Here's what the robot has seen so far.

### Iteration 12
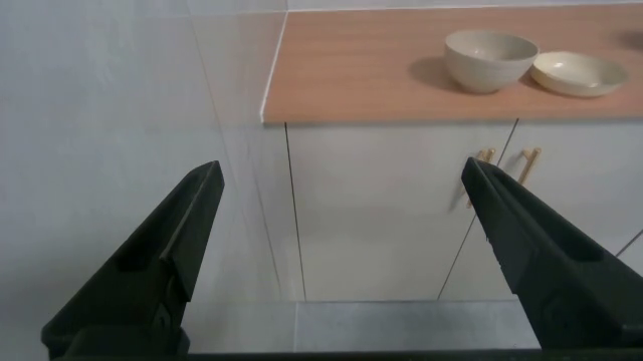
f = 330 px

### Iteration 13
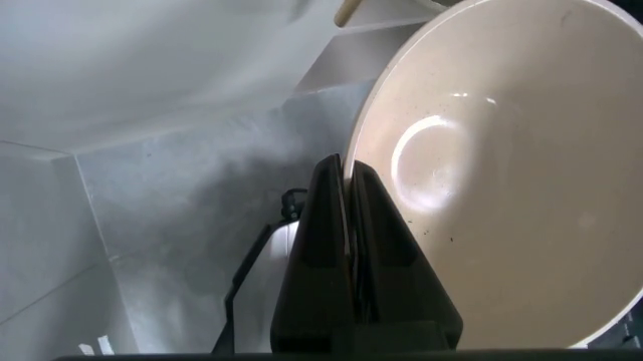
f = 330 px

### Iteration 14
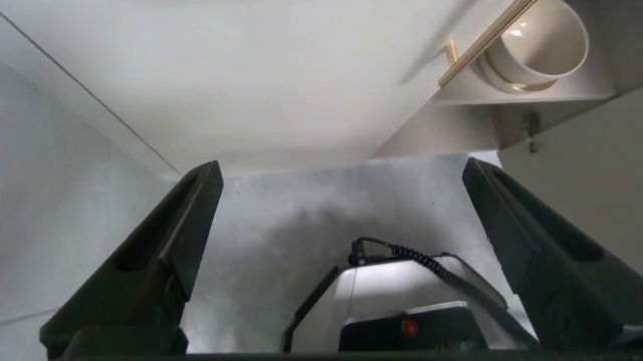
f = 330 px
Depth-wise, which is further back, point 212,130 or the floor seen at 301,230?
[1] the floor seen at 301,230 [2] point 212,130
1
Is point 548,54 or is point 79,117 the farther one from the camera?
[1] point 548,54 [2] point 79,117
1
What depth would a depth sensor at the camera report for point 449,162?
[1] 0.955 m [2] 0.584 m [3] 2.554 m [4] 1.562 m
1
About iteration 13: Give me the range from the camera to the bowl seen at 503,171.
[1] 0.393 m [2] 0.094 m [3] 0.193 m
3
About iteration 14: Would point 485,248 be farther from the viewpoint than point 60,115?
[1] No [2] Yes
2
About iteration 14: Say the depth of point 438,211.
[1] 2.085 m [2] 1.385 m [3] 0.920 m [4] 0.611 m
3
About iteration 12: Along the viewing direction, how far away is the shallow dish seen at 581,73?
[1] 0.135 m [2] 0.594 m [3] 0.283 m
2
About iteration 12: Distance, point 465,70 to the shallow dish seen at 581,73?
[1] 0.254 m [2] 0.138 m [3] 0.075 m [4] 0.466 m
1
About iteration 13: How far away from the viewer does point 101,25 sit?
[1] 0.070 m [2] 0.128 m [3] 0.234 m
3
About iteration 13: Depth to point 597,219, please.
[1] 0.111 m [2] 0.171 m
2
